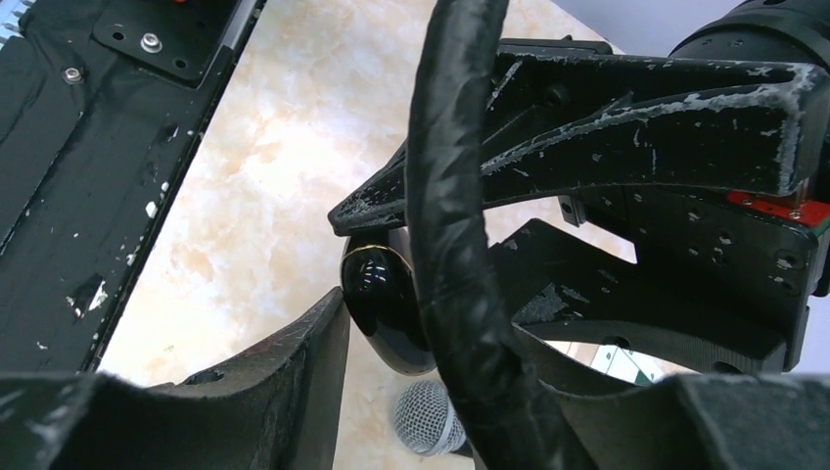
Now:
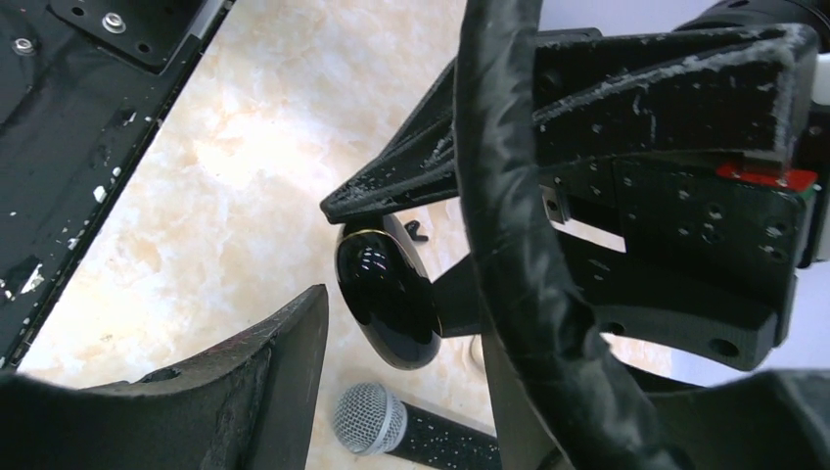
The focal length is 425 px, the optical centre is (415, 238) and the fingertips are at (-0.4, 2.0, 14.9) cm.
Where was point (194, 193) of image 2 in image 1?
[239, 201]
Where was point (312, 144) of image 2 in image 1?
[350, 141]
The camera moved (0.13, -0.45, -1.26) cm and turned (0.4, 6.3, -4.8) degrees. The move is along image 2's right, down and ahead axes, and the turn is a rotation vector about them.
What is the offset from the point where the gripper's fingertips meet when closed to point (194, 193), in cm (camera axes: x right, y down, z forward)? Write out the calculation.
In image 1: (239, 201)
Lens distortion: small
Without the rotation = (239, 201) rotated by (-0.4, -6.3, 4.8) degrees = (185, 185)
Shift in x = 185 - 194 = -9 px, too small to triangulate
Depth: about 30.4 cm
Right of the camera: about -16.0 cm
Down from the camera: about -3.2 cm
Offset = (right, down, depth) - fingertips = (-16.0, -3.2, 30.4) - (-0.4, 2.0, 14.9) = (-15.6, -5.2, 15.5) cm
Between the fingers? no
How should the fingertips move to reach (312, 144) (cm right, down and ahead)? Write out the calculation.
In image 1: (350, 141)
Lens distortion: small
Without the rotation = (350, 141) rotated by (-0.4, -6.3, 4.8) degrees = (310, 135)
Shift in y = 135 - 144 = -9 px, too small to triangulate
Depth: about 36.8 cm
Right of the camera = (x - centre x) * depth / focal length = (312 - 415) * 36.8 / 425 = -8.9 cm
Down from the camera = (y - centre y) * depth / focal length = (144 - 238) * 36.8 / 425 = -8.1 cm
Offset = (right, down, depth) - fingertips = (-8.9, -8.1, 36.8) - (-0.4, 2.0, 14.9) = (-8.5, -10.1, 21.9) cm
Between the fingers? no
